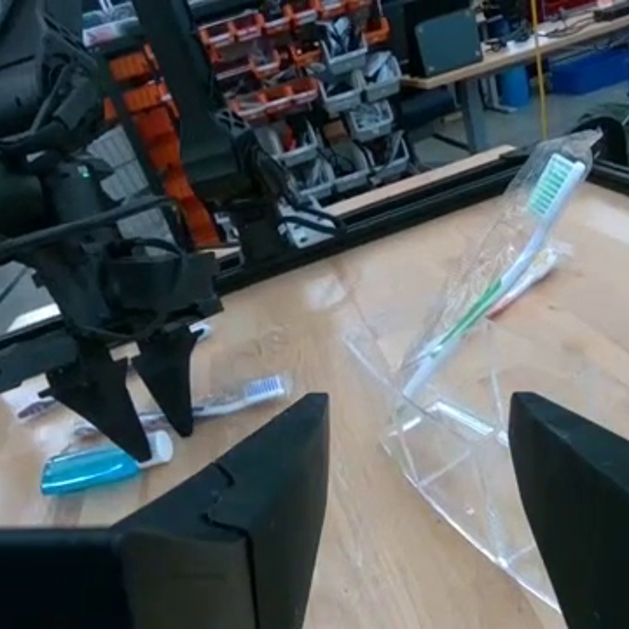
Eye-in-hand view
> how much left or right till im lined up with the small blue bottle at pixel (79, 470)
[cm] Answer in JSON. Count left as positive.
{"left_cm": 21.1}
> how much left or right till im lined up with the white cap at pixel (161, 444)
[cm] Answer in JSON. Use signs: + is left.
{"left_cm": 15.6}
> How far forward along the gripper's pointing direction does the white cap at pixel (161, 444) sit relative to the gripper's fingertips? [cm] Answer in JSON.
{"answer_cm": 24.8}
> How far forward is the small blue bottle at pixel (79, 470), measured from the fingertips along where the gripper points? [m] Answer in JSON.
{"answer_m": 0.235}
